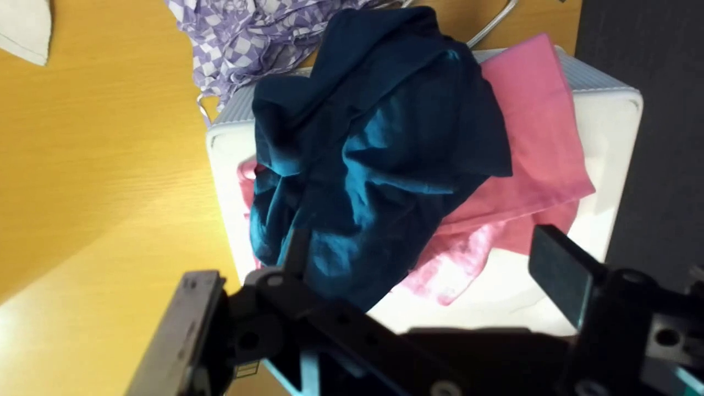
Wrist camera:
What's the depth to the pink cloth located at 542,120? about 0.299 m
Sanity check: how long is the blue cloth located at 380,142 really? about 0.223 m
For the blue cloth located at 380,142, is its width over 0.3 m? nope
